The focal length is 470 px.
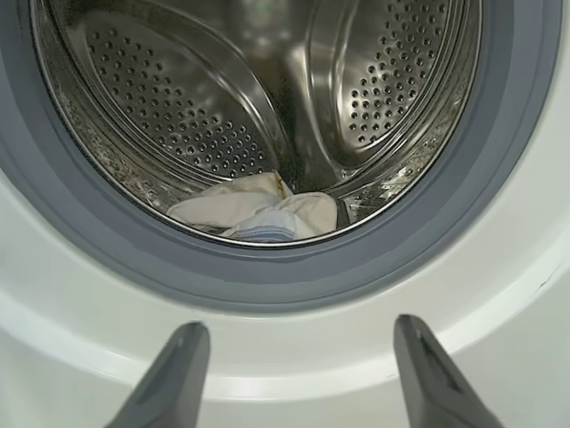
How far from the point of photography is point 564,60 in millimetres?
255

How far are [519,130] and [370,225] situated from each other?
118 millimetres

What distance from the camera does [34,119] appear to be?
0.268 metres

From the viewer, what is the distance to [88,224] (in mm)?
289

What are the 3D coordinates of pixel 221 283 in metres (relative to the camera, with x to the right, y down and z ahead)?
(-0.043, 0.048, 0.324)

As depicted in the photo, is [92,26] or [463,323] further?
[92,26]

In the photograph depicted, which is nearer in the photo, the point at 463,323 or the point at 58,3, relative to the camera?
the point at 463,323

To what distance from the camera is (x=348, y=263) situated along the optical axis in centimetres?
32.3

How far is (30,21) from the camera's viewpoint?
0.285m

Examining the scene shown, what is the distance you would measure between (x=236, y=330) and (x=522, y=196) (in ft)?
0.711

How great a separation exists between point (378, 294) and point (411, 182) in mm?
84

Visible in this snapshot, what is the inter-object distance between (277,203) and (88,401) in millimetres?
236

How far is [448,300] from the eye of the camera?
13.20 inches

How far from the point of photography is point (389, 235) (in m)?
0.323

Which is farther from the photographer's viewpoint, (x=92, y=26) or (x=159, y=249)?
(x=92, y=26)

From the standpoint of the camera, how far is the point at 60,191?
27.7cm

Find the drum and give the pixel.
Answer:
[182,87]

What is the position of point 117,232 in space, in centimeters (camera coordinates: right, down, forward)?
(-10.3, 1.2, 29.9)
